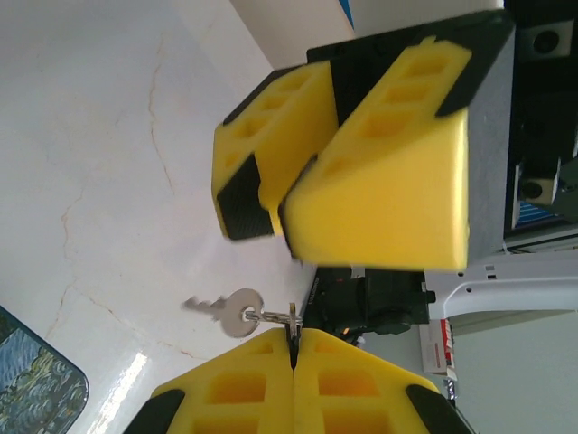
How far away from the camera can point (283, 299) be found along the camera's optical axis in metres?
0.427

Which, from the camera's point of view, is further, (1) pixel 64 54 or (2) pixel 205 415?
(1) pixel 64 54

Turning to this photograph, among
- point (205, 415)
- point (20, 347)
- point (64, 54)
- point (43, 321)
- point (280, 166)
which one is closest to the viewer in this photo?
point (205, 415)

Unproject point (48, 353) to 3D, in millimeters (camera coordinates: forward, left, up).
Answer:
(163, 112, -64)

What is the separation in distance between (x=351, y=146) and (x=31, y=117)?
0.277 metres

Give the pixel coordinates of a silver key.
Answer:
(237, 312)

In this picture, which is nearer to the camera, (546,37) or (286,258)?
(546,37)

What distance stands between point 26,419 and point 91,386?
96 millimetres

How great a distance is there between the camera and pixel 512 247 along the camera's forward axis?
0.600 meters

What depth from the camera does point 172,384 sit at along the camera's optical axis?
0.065m

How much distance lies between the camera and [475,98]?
0.219 feet

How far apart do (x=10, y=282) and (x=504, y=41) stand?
0.903ft

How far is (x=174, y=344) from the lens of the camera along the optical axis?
298 millimetres

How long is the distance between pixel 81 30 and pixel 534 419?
1.793 meters

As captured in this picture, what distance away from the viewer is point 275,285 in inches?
16.66

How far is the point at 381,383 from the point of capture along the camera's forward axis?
64mm

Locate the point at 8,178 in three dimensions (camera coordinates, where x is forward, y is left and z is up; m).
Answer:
(0.233, 0.187, 0.024)

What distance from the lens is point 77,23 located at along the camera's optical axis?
305 mm
